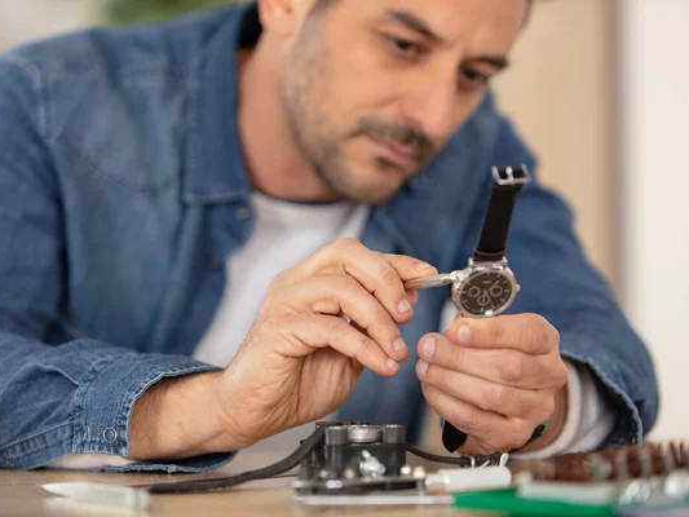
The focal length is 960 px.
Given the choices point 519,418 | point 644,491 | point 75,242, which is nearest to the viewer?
point 644,491

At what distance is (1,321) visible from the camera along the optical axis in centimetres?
138

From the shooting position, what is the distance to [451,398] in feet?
3.49

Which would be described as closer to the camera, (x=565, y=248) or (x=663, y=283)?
(x=565, y=248)

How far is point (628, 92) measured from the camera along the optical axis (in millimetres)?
3462

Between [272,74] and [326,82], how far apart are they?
0.25 meters

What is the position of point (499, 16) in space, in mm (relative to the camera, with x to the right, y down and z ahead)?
(244, -381, 1517)

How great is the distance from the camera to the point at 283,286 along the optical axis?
1045 millimetres

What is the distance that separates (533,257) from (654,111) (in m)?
1.97

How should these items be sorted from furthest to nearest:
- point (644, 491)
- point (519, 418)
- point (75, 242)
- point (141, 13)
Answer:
point (141, 13) > point (75, 242) > point (519, 418) > point (644, 491)

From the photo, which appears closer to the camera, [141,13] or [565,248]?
[565,248]

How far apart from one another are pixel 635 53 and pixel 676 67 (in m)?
0.15

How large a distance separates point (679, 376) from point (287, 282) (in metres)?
2.62

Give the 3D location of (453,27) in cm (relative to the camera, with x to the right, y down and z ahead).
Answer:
(16, -35, 146)

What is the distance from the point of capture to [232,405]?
3.39 ft

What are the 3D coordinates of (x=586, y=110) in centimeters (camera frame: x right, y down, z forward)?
(89, -54, 355)

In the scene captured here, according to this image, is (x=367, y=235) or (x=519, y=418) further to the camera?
(x=367, y=235)

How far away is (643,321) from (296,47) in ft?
7.05

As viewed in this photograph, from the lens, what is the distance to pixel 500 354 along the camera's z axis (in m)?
1.03

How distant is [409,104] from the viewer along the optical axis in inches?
60.2

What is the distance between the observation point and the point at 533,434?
1.17 metres

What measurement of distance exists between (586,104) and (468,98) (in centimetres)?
204

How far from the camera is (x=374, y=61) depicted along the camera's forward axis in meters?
1.53
